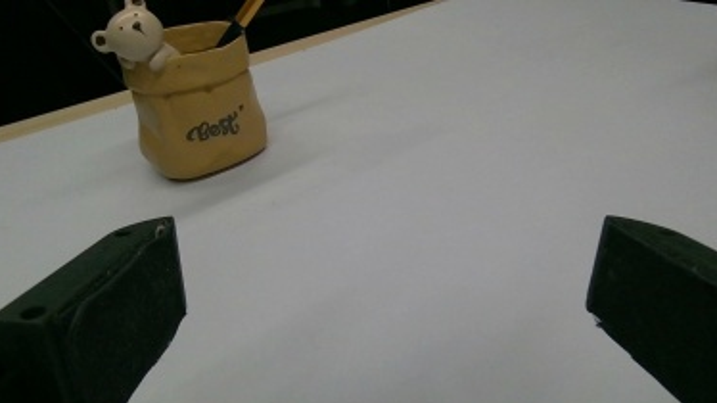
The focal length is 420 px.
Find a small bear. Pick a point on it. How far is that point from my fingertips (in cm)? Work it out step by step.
Where the fingertips would meet: at (393, 238), depth ≈ 11.2 cm
Small bear: at (131, 37), depth ≈ 20.9 cm
Ahead = object depth - fingertip depth = 20.9 - 11.2 = 9.7 cm
Right of the fingertips ≈ -12.4 cm
Down from the fingertips ≈ -10.0 cm
Distance = √(ahead² + right² + down²) = √(9.7² + (-12.4)² + (-10.0)²) = 18.7 cm
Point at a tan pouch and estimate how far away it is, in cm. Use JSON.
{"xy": [200, 112], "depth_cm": 24.7}
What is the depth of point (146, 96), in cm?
23.8
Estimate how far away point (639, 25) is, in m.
0.44
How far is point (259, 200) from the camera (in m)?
0.25
